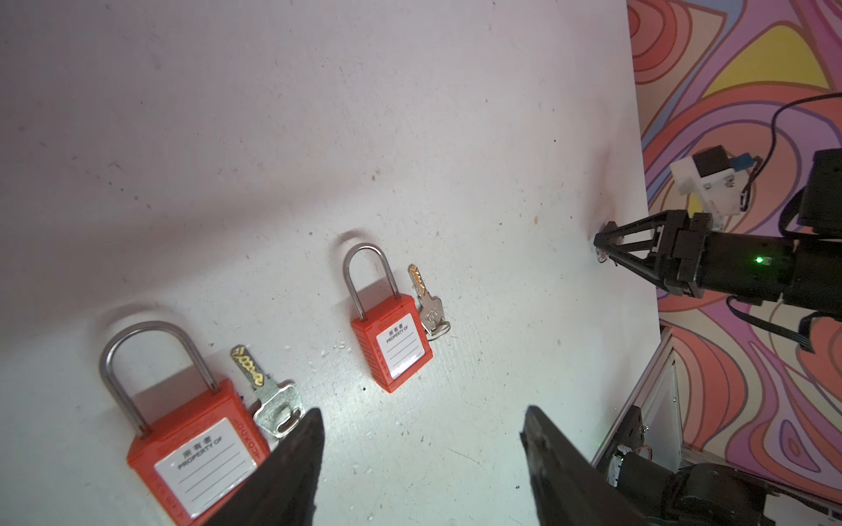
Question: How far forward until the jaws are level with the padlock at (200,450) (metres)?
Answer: 0.018 m

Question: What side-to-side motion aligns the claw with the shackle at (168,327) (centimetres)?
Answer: 11.1 cm to the left

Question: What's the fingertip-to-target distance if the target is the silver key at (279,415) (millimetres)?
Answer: 108 mm

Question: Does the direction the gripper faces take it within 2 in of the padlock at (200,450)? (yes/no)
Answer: no

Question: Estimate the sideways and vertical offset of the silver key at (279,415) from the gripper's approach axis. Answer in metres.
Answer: 0.078 m to the left; 0.057 m down

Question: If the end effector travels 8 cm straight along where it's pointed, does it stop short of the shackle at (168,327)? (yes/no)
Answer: no

